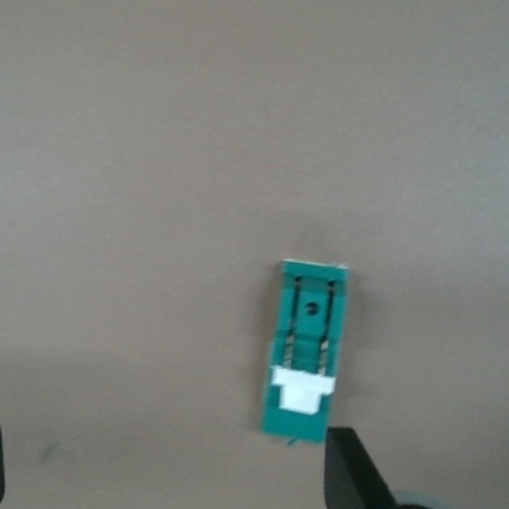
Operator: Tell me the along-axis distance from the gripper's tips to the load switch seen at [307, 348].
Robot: Approximately 19.2 centimetres
